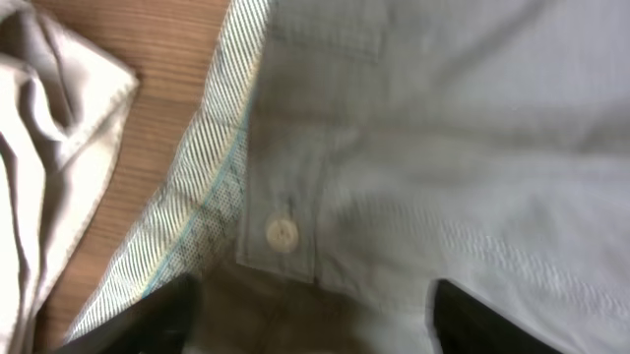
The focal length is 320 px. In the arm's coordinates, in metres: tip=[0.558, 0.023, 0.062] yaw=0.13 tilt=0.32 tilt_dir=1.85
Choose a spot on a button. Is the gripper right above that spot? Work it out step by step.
Button: pixel (283, 237)
Spot straight below the gripper: (320, 228)
Error right in the picture: about -0.019 m
Error up in the picture: about -0.005 m
Picture right, in the arm's axes = (cos(yaw), sin(yaw)) = (cos(0.13), sin(0.13)) = (0.992, 0.130)
Picture up, in the arm's axes = (-sin(yaw), cos(yaw)) = (-0.130, 0.992)
Move = error right * picture right + error up * picture up = -0.019 * (0.992, 0.130) + (-0.005) * (-0.130, 0.992) = (-0.018, -0.007) m
Goal = tip + move = (0.558, 0.023) + (-0.018, -0.007) = (0.540, 0.016) m
Distance to move = sqrt((-0.018)^2 + (-0.007)^2) = 0.019 m
Lined up (within 0.02 m)? 0.019 < 0.02, so yes
